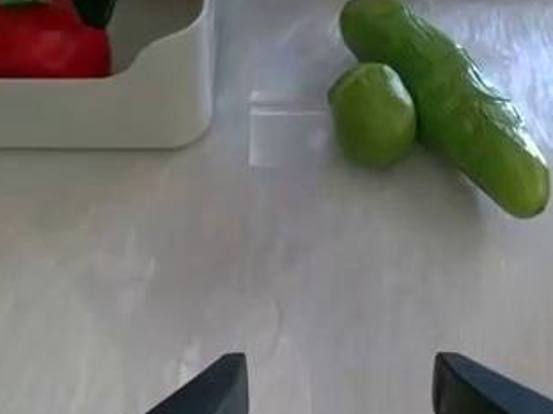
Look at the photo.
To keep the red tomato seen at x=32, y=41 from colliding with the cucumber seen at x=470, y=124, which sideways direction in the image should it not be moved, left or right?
right
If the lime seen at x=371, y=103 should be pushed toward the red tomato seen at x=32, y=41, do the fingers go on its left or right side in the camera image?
right
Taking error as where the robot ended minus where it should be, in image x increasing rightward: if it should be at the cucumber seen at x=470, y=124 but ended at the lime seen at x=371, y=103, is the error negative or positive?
negative
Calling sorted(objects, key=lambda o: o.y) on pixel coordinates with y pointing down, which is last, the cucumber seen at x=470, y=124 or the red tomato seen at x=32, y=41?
the cucumber
